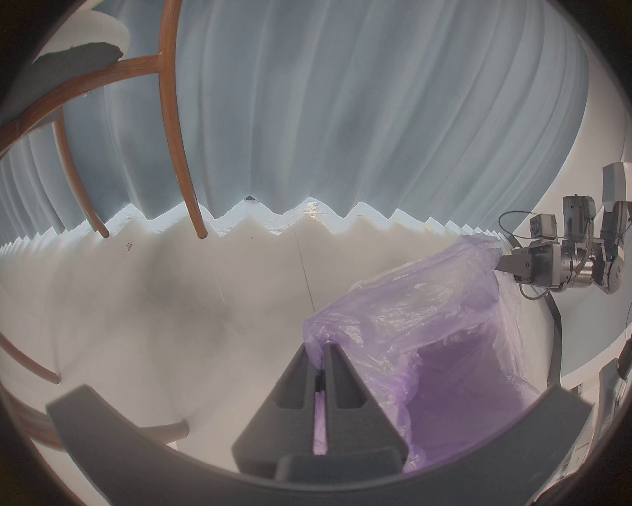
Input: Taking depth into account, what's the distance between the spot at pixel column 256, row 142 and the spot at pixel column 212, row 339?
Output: Roughly 17.4 in.
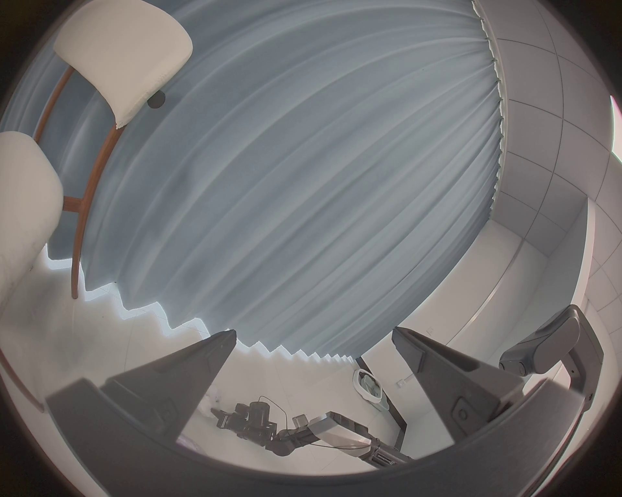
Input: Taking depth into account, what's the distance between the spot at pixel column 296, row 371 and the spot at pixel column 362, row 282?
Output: Roughly 30.1 in.
